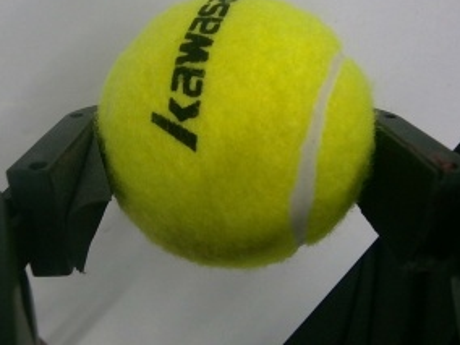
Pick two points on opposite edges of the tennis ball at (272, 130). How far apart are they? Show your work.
True size ≈ 6.9 cm
Opposite edges: (97, 130), (373, 130)
Apparent size = 373 - 97 = 276 px
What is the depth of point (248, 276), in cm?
18.1
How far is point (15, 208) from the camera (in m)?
0.073
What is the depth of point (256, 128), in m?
0.069
